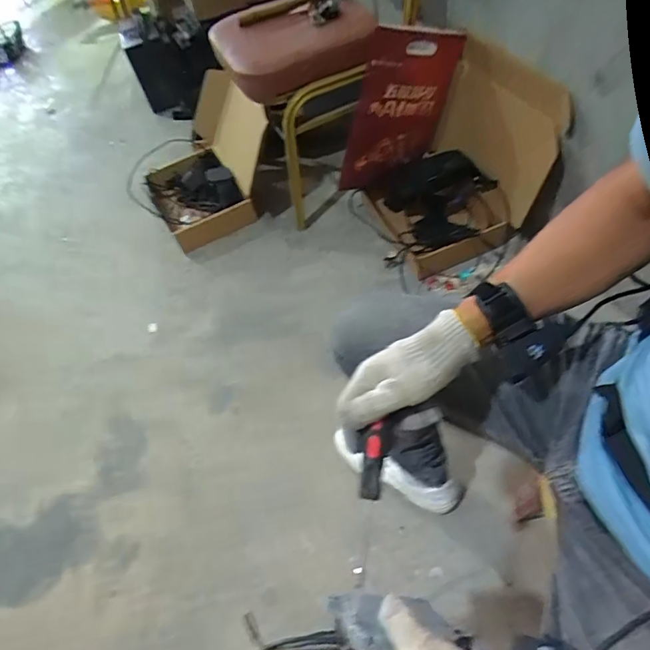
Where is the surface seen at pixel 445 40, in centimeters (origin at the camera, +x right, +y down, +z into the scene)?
(28.6, -67.3, 112.5)

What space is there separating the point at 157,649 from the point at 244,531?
0.238 meters

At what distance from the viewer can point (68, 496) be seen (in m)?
1.034

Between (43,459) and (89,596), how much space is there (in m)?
0.344

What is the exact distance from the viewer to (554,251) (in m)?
0.440

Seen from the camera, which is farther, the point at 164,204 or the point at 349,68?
the point at 164,204

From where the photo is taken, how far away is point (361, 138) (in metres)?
1.214

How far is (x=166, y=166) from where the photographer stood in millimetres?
1391

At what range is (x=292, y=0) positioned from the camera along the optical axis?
1.099 metres

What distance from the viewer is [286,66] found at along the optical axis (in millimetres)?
1024

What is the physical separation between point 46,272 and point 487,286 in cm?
138.2

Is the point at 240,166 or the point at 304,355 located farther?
the point at 240,166

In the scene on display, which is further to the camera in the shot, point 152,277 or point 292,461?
point 152,277

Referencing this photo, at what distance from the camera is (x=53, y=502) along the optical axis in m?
1.025

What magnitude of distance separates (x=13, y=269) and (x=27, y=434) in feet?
1.922

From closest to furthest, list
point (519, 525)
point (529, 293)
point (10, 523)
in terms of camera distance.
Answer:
1. point (529, 293)
2. point (519, 525)
3. point (10, 523)

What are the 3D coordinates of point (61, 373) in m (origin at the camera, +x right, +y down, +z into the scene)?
(-0.688, 0.128, 1.239)

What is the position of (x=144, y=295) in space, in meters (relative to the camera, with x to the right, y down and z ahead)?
(-0.492, -0.081, 1.291)

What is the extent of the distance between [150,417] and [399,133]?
0.953 meters

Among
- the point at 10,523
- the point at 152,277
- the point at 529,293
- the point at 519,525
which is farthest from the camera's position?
the point at 152,277

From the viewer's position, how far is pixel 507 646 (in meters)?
0.757

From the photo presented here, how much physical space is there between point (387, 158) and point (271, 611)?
1.083m

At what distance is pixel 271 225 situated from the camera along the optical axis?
1.408m
